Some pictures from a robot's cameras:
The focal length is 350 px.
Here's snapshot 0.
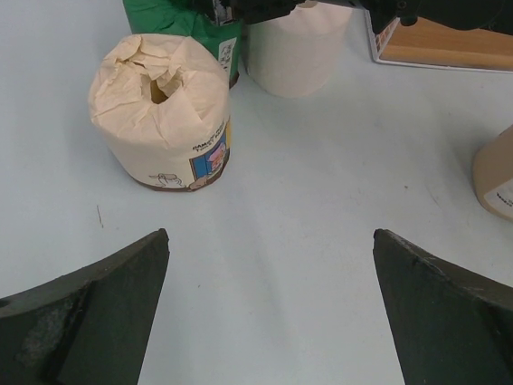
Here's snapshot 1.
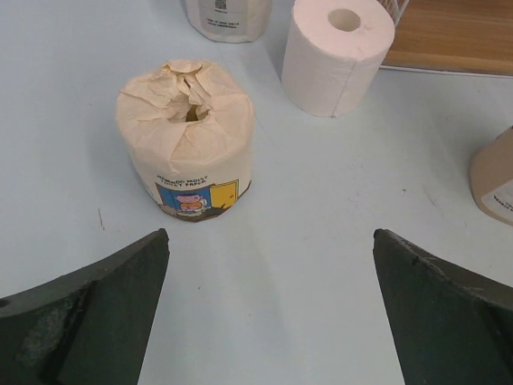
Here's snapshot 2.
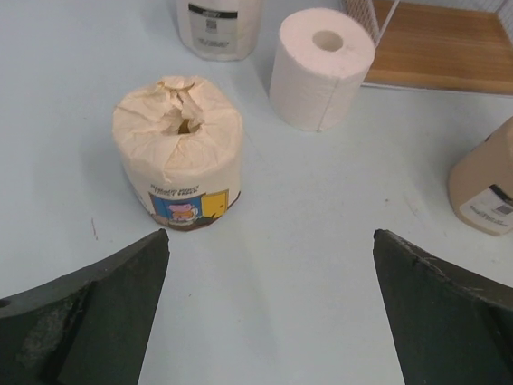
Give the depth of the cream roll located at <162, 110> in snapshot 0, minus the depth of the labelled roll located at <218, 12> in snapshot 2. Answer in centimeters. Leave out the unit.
-15.0
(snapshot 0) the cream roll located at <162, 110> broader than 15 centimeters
No.
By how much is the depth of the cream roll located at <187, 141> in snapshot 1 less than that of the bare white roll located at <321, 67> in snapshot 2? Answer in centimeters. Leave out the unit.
10.5
